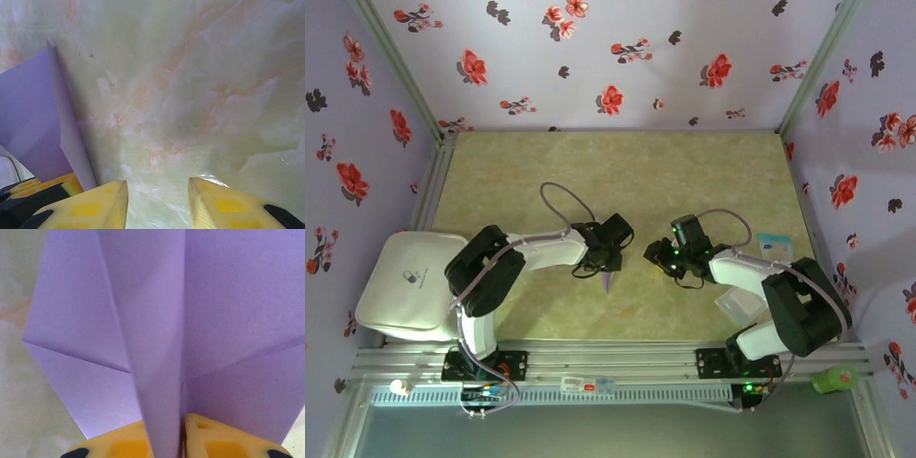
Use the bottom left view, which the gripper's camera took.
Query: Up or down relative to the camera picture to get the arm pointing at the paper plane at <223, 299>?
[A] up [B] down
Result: [A] up
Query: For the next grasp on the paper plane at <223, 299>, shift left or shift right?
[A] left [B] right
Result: [B] right
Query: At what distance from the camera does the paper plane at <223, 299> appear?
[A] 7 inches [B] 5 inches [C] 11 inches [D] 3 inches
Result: [D] 3 inches
